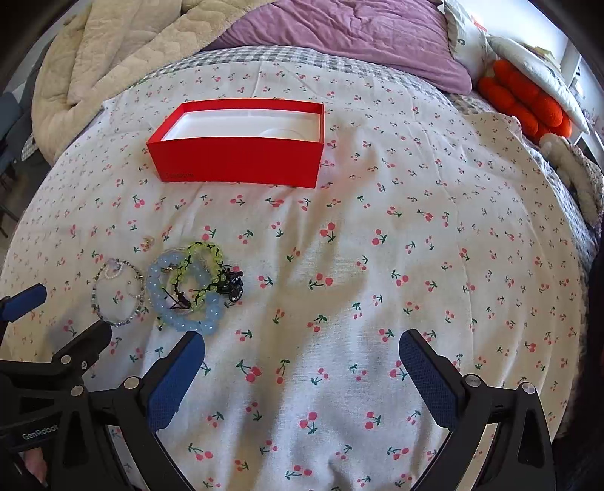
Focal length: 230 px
From the viewpoint, the surface at x=300, y=84 is farther than the surface at x=362, y=270 by approximately 127 mm.
The surface at x=226, y=160 has a depth from the camera of 195 mm.
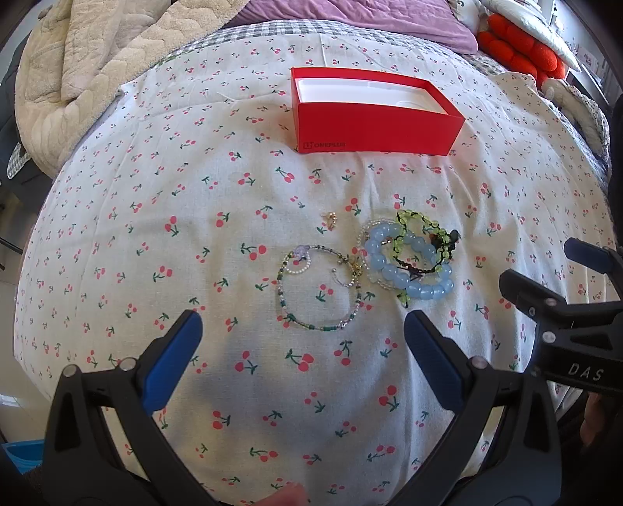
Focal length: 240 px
From the viewpoint, the surface at x=143, y=266 is farther than the surface at x=340, y=352 by approximately 24 mm.
The surface at x=280, y=168 has a depth from the camera of 205 mm.
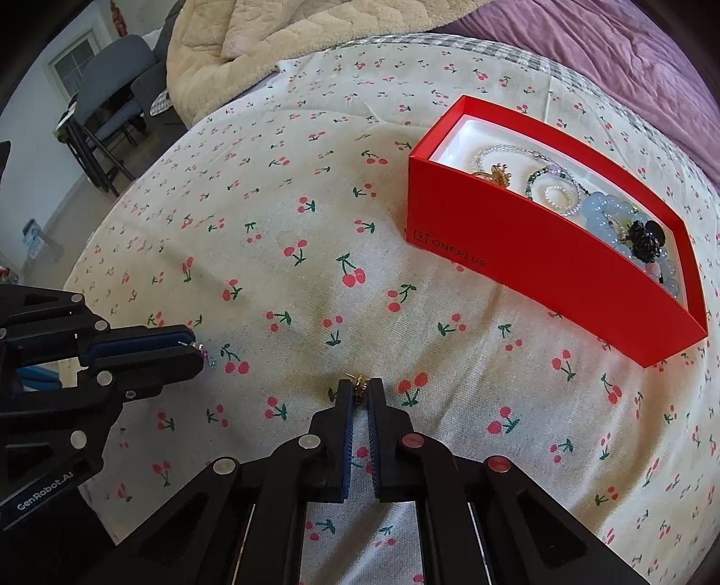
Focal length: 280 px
The surface at x=343, y=150 has a depth from the camera of 175 mm.
